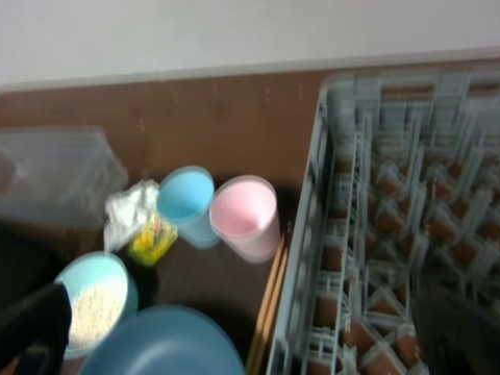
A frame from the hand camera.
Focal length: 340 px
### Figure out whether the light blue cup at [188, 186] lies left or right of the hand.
Left!

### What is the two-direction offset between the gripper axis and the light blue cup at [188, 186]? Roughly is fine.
In gripper coordinates, pointing the fingers straight at the light blue cup at [188, 186] calls for a shift of 3 in left and 4 in down.

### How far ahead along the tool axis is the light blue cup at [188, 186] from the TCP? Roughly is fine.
The light blue cup at [188, 186] is 13 in ahead.

